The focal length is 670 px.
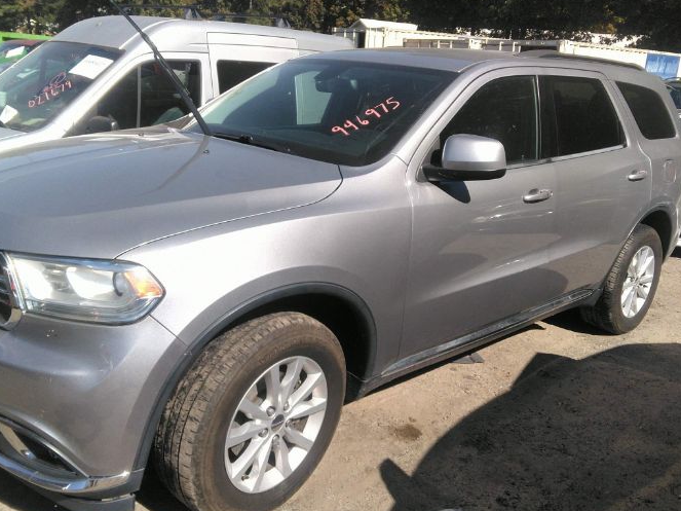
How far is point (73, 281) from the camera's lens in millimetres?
2127

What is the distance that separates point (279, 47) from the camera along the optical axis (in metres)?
6.23

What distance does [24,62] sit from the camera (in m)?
5.50

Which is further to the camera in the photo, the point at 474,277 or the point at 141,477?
the point at 474,277

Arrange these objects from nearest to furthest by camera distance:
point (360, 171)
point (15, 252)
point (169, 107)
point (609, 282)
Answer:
point (15, 252) < point (360, 171) < point (609, 282) < point (169, 107)

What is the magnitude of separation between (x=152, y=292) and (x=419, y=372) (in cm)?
227

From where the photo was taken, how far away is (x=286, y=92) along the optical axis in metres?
3.72

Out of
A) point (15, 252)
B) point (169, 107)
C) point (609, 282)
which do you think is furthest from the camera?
point (169, 107)

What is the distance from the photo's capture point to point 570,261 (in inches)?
155

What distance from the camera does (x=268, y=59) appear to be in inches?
240

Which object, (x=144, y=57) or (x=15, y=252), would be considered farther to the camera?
(x=144, y=57)

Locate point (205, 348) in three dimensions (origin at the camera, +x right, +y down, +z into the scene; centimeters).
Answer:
(-46, 32, 231)

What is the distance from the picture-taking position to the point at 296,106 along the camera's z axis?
3.60 metres

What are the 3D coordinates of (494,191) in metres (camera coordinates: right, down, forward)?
(0.75, -0.31, 3.26)

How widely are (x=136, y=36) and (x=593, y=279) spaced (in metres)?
3.77

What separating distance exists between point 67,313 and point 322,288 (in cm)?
91

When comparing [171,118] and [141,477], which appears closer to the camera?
[141,477]

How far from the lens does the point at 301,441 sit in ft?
8.93

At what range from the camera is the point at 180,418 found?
2.25m

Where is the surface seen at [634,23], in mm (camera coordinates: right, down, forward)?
(13713, -10844, 31083)

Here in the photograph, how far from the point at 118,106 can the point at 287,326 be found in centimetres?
322

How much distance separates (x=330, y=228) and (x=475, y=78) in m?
1.27

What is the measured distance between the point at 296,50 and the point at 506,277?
3804 mm
